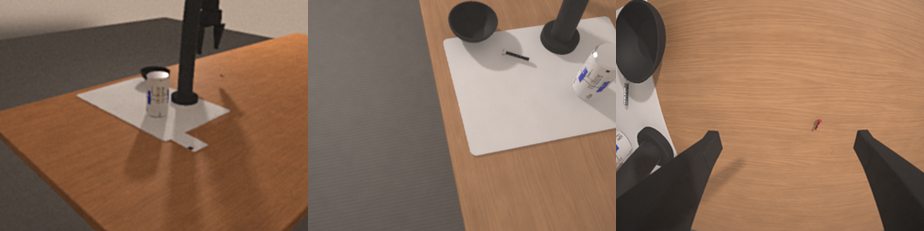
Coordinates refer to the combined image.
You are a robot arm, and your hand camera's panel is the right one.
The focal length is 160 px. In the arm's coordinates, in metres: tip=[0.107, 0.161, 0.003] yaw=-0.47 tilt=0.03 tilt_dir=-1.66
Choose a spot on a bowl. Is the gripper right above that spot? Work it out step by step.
Bowl: pixel (638, 40)
Where the gripper would land: (786, 92)
Gap right in the image ≈ -0.223 m
Gap up in the image ≈ 0.097 m
Image right, in the arm's axes = (cos(yaw), sin(yaw)) = (cos(-0.47), sin(-0.47)) = (0.892, -0.453)
Image up, in the arm's axes = (-sin(yaw), cos(yaw)) = (0.453, 0.892)
Move = gap right · image right + gap up · image up = -0.223 · (0.892, -0.453) + 0.097 · (0.453, 0.892) = (-0.155, 0.188) m
Target = tip + move = (0.107, 0.161) + (-0.155, 0.188) = (-0.048, 0.349) m
Distance to move = √((-0.155)² + 0.188²) = 0.244 m
Lined up (within 0.02 m)? 0.244 ≥ 0.02, so no
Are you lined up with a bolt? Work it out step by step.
Bolt: pixel (819, 121)
Where the gripper would land: (786, 92)
Gap right in the image ≈ 0.045 m
Gap up in the image ≈ -0.041 m
Image right, in the arm's axes = (cos(yaw), sin(yaw)) = (cos(-0.47), sin(-0.47)) = (0.892, -0.453)
Image up, in the arm's axes = (-sin(yaw), cos(yaw)) = (0.453, 0.892)
Move = gap right · image right + gap up · image up = 0.045 · (0.892, -0.453) + (-0.041) · (0.453, 0.892) = (0.022, -0.057) m
Target = tip + move = (0.107, 0.161) + (0.022, -0.057) = (0.129, 0.104) m
Distance to move = √(0.022² + (-0.057)²) = 0.061 m
Lined up (within 0.02 m)? 0.061 ≥ 0.02, so no
